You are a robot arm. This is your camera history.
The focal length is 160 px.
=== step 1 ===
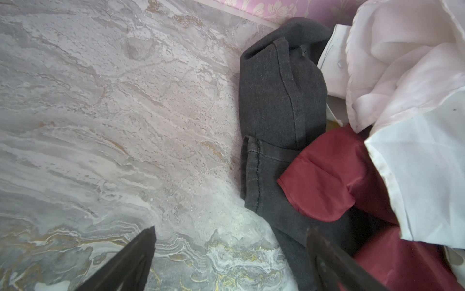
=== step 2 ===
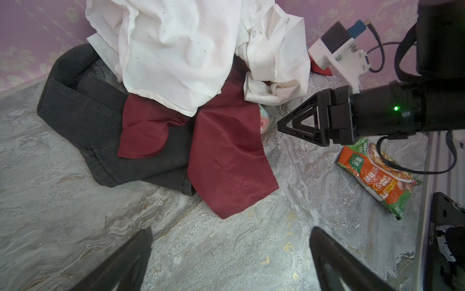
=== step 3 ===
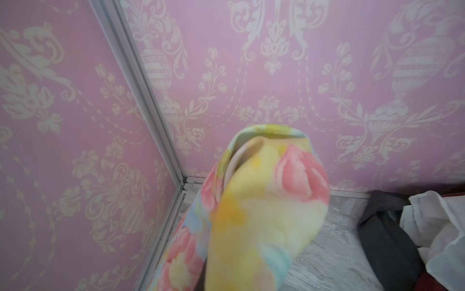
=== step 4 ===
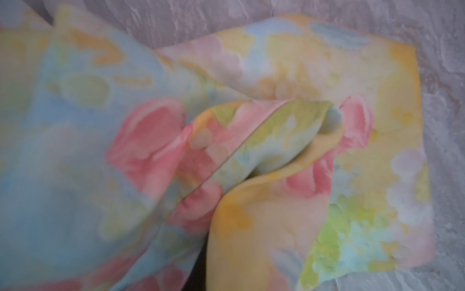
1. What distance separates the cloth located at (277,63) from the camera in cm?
About 8.2 cm
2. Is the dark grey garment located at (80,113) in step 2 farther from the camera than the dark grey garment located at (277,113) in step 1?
Yep
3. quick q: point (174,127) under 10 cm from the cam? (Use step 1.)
Nope
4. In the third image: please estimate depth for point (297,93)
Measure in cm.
About 38.6 cm
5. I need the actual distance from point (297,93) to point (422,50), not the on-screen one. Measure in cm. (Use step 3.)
About 21.7 cm
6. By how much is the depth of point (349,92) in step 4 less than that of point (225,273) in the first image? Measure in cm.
8.2 cm
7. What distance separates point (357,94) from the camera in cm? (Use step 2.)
About 20.0 cm
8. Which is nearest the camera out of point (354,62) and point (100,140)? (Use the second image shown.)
Point (354,62)
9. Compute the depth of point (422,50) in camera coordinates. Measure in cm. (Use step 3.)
About 29.7 cm
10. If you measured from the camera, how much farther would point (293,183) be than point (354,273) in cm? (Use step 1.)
About 11.5 cm
